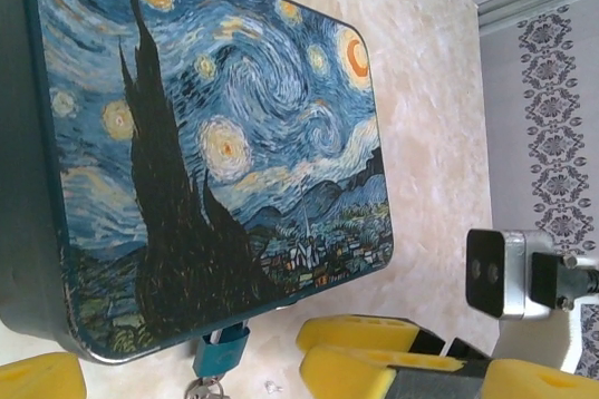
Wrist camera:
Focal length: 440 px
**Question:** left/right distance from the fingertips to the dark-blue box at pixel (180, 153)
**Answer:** left: 1.3 inches

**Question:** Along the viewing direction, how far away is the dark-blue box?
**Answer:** 5.6 inches

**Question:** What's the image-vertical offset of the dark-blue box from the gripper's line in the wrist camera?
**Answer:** up: 1.1 inches

